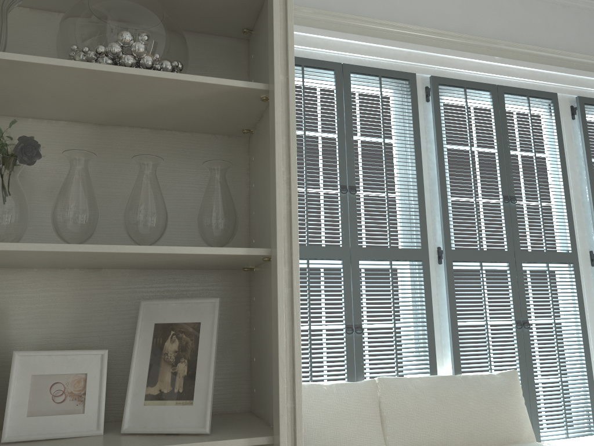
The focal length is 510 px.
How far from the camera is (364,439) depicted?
7.14 feet

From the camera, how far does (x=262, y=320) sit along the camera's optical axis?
1334mm

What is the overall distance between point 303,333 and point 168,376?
1.19 m

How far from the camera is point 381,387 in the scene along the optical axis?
7.64ft

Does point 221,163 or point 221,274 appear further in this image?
point 221,274

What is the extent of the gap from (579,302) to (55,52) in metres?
2.79

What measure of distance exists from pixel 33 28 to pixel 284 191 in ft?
2.94

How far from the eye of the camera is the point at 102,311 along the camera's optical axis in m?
1.36

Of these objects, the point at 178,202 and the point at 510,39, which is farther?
the point at 510,39

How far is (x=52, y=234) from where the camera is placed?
136 cm

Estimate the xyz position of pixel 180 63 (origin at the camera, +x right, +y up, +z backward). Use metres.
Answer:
(-0.30, 0.40, -1.31)

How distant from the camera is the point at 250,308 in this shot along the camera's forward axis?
1.47 m

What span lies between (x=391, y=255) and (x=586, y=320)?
3.99ft

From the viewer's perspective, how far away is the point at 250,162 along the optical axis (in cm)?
155

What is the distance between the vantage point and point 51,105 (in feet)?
4.35

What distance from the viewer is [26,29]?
144 centimetres

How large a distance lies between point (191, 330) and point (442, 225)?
1.77 m

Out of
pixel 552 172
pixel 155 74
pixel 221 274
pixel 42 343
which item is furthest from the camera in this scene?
pixel 552 172

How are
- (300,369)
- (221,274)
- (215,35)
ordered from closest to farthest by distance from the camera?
(300,369), (221,274), (215,35)

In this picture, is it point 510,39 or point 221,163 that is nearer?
point 221,163

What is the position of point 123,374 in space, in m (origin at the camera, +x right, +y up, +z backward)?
(-0.46, -0.40, -1.35)

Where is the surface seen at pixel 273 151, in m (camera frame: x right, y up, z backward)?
(-0.05, 0.17, -1.20)

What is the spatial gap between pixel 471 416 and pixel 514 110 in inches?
70.0
